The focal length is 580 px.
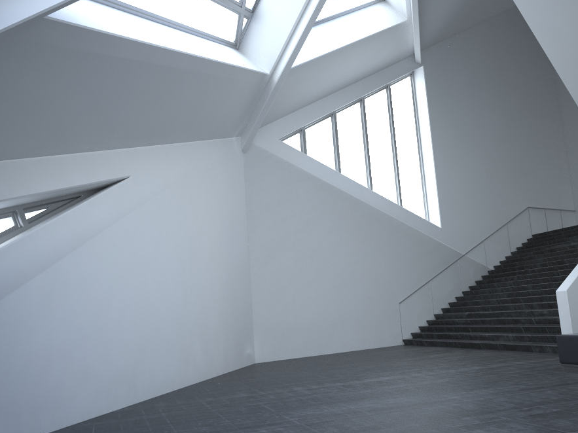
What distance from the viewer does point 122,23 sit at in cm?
829

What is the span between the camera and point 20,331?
667 cm

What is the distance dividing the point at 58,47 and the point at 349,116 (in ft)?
43.6

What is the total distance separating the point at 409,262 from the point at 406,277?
1.61 feet

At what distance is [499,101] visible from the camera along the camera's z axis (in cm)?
2284

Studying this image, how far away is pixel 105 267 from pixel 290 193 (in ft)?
27.7

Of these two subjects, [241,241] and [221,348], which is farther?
[241,241]

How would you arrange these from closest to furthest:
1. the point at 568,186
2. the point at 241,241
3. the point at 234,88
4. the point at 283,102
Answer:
1. the point at 234,88
2. the point at 241,241
3. the point at 283,102
4. the point at 568,186

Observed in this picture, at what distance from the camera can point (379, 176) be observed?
1931cm

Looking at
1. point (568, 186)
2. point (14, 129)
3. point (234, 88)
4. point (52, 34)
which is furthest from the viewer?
point (568, 186)

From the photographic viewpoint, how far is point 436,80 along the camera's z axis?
20900 mm

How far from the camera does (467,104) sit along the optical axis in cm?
2168

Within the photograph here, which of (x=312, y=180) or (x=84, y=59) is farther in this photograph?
(x=312, y=180)

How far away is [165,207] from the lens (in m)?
10.7

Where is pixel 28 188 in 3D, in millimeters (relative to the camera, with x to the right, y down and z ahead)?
(-3297, -352, 7427)

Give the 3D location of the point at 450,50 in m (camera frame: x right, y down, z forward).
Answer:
(6.03, -6.24, 21.65)

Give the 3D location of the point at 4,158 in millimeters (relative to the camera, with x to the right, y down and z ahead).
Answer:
(-3478, -708, 7178)

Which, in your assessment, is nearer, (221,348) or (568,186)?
(221,348)

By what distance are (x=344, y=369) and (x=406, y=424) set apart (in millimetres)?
5829

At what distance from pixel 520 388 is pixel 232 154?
938 cm

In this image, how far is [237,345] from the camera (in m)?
13.7

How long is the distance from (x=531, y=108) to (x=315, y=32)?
1234cm

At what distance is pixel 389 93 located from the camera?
20143 millimetres
